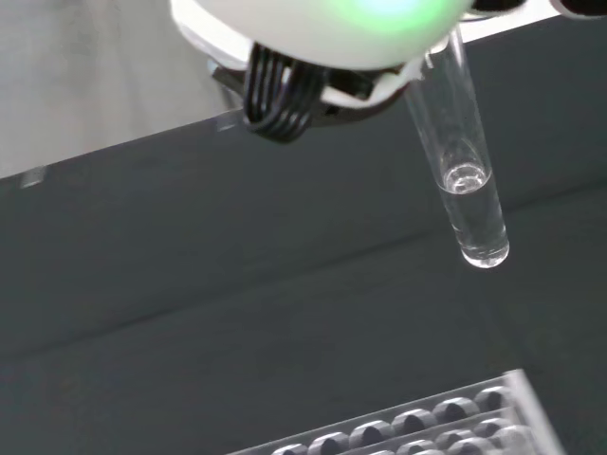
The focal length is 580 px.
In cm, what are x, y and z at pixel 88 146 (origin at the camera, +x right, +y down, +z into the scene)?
(-31.3, -11.8, 84.0)

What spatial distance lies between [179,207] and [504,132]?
35.9cm

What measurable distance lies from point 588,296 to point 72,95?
33.24 inches

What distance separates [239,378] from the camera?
1.481 feet

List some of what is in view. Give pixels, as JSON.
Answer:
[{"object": "clear test tube", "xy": [464, 180]}]

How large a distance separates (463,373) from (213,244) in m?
0.275

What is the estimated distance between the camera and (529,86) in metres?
0.678

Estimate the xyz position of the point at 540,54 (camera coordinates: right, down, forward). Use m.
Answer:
(0.290, -0.216, 0.724)

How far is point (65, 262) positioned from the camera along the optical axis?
600mm

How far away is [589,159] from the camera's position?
565 mm

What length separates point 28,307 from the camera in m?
0.560

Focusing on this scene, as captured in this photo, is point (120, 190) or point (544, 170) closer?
point (544, 170)

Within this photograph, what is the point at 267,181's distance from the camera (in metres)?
0.639

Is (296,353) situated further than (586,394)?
Yes

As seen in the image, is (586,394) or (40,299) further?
(40,299)

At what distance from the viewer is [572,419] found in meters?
0.380

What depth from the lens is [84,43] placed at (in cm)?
107.0

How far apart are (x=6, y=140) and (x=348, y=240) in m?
0.621
